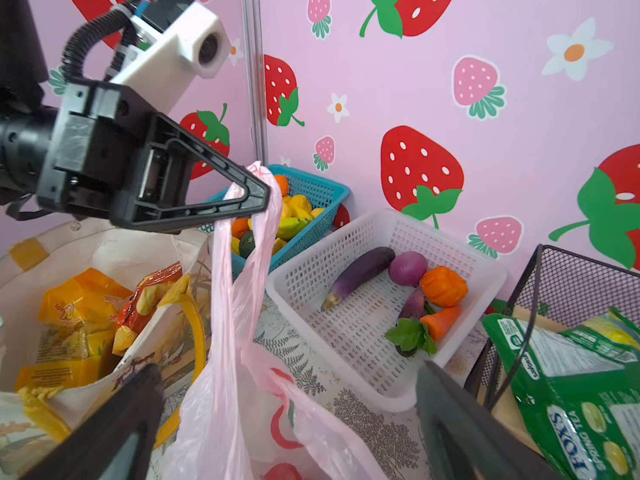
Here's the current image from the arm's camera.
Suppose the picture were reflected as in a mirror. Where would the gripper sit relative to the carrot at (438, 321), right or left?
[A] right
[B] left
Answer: A
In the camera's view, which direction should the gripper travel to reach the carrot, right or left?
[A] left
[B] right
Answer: B
